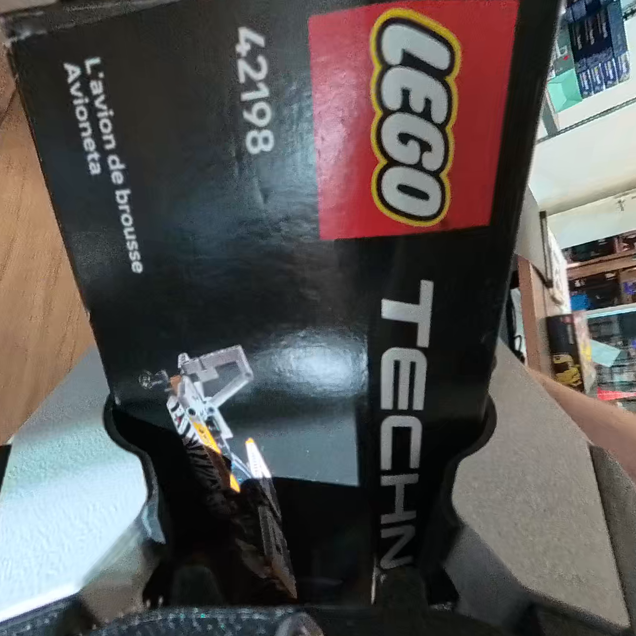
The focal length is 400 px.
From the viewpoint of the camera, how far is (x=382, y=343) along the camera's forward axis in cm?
7.1

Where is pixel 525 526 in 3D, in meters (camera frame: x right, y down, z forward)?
(0.035, 0.035, 0.064)

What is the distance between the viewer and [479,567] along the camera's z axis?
0.201 ft

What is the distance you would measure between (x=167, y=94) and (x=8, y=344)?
7.90 inches

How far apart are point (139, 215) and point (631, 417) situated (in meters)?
0.53

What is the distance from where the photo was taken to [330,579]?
8.4 cm

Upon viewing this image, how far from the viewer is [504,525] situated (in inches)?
2.52

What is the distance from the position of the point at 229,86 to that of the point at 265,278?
0.03m

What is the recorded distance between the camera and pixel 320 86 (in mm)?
62

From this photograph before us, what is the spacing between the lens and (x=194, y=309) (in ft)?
0.24

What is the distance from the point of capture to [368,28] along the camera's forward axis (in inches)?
2.34

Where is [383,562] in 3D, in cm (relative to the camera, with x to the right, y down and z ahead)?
(1.4, 5.5, 8.3)

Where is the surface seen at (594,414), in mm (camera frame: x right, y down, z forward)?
(299, 109, 434)

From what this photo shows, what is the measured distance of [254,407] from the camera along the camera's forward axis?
7.7 centimetres

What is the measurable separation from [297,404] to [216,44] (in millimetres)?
59

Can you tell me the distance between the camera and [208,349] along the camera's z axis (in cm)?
7.6

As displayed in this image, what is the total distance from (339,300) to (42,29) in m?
0.06
